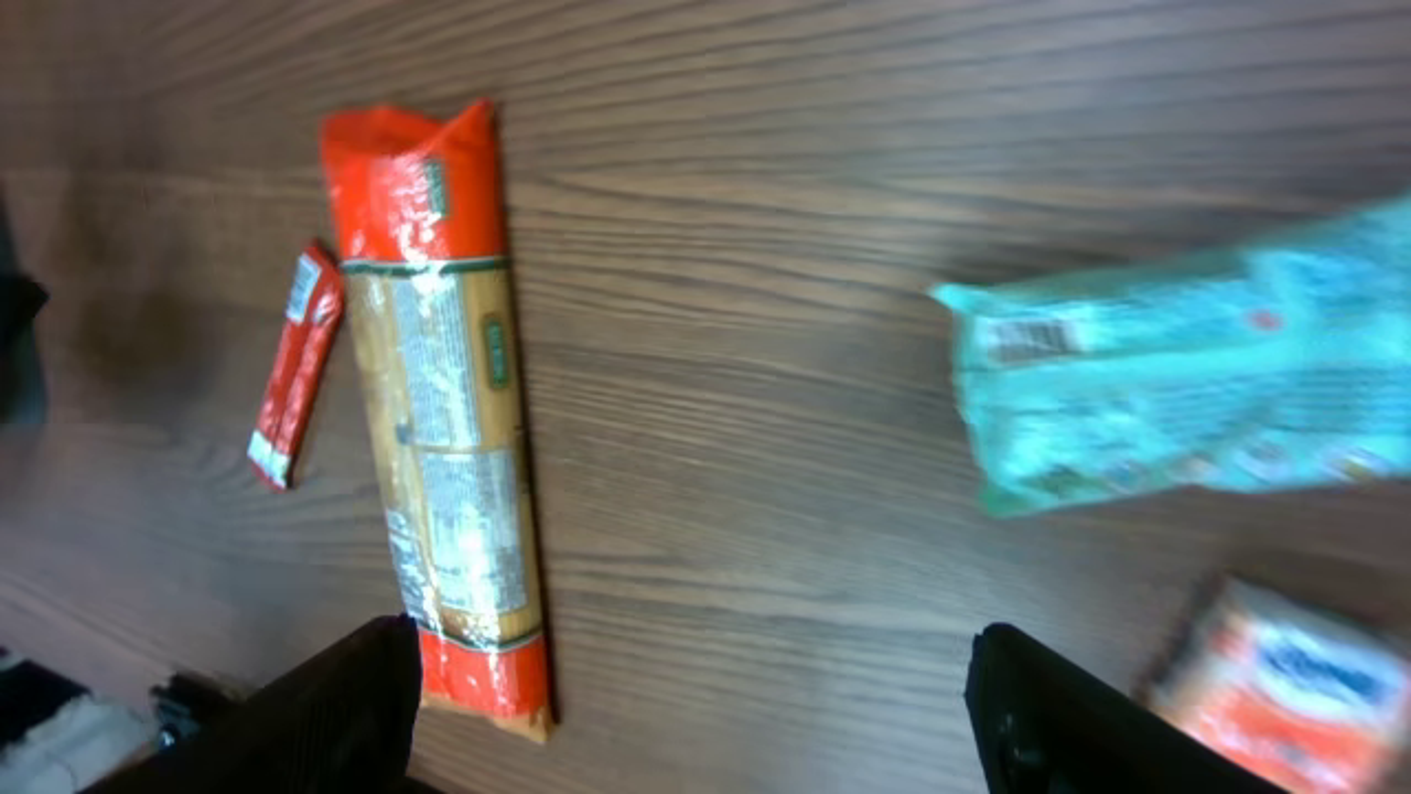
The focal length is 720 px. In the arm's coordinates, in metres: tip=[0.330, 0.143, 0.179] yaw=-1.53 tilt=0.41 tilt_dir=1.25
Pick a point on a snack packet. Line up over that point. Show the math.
Snack packet: at (1202, 367)
Where the gripper would land: (896, 358)
Gap right in the picture ≈ 0.089 m
Gap up in the picture ≈ 0.011 m
Picture right, in the arm's axes = (cos(yaw), sin(yaw)) = (cos(-1.53), sin(-1.53)) = (0.041, -0.999)
Picture up, in the arm's axes = (-sin(yaw), cos(yaw)) = (0.999, 0.041)
Move = gap right × picture right + gap up × picture up = 0.089 × (0.041, -0.999) + 0.011 × (0.999, 0.041) = (0.015, -0.088) m
Goal = tip + move = (0.330, 0.143) + (0.015, -0.088) = (0.345, 0.055) m
Length of the move = √(0.015² + (-0.088)²) = 0.089 m
Already lined up (within 0.02 m)? 0.089 ≥ 0.02, so no
